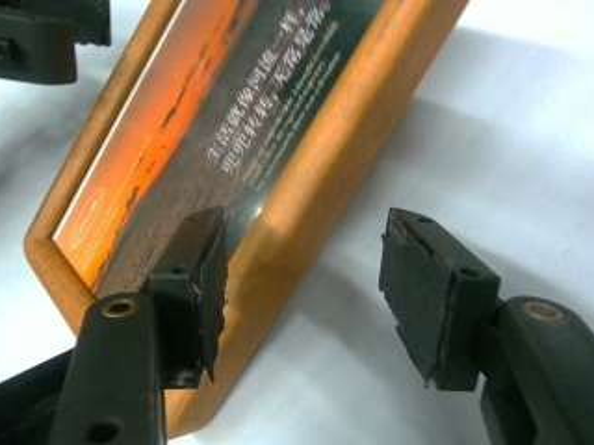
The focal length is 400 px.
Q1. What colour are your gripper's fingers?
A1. Your gripper's fingers are black.

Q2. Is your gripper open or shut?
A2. Your gripper is open, with a gap between its fingers.

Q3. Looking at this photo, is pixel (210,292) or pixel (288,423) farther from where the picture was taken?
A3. pixel (288,423)

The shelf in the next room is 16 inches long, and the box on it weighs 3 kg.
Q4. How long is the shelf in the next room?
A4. The shelf in the next room is 16 inches long.

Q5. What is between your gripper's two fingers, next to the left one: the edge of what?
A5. The framed picture

